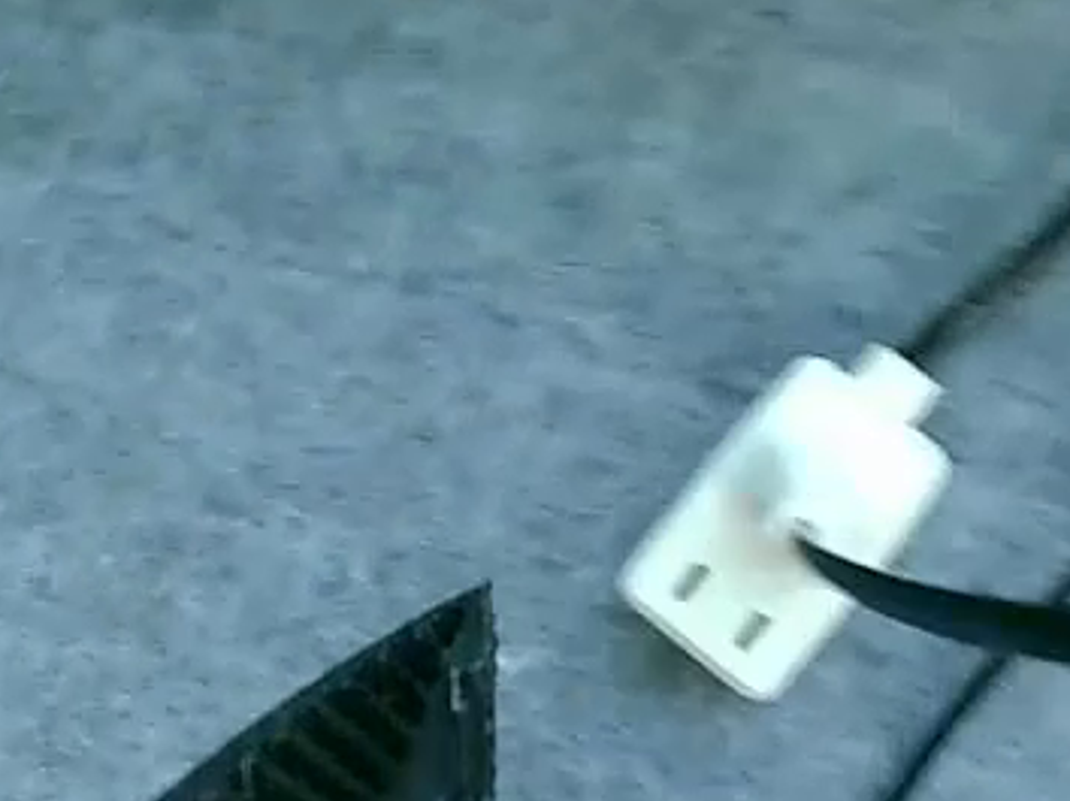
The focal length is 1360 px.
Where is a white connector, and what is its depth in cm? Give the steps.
Position in the image: (829, 460)
Edge pixels: (687, 649), (913, 365)
Size in pixels = sqrt((913 - 687)^2 + (649 - 365)^2) = 363 px
True size ≈ 5.7 cm
Distance from the camera = focal length * true size / size in pixels = 1360 * 5.7 / 363 = 21.4 cm
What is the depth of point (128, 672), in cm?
25.2
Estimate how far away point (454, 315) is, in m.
0.238
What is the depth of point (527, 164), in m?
0.235
